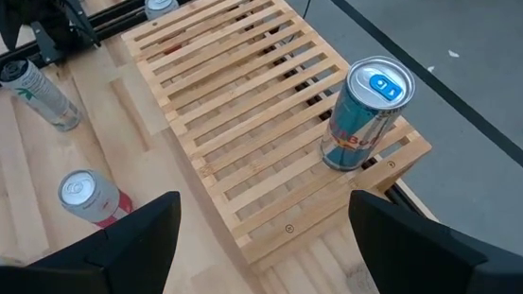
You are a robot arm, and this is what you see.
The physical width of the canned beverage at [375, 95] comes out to 4.9 centimeters.
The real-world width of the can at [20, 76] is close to 5.6 centimeters.
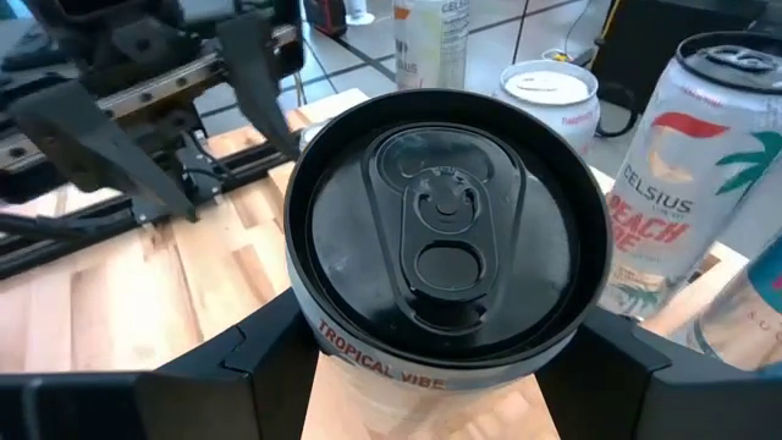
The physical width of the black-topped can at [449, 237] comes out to 6.1 centimeters.
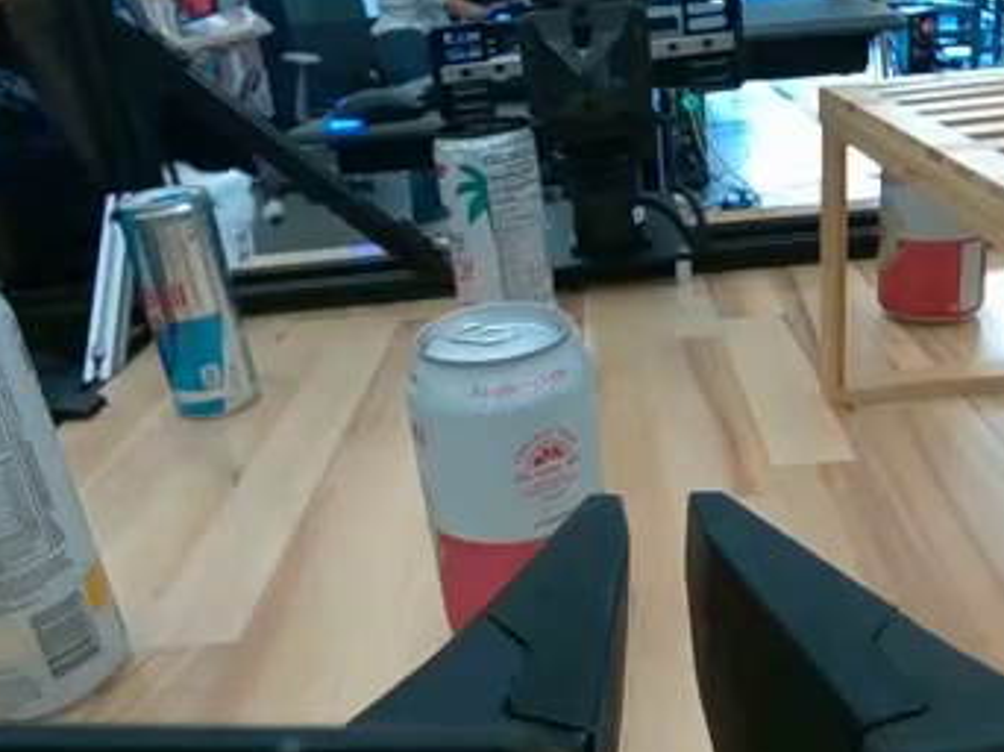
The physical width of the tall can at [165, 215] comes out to 4.9 centimeters.
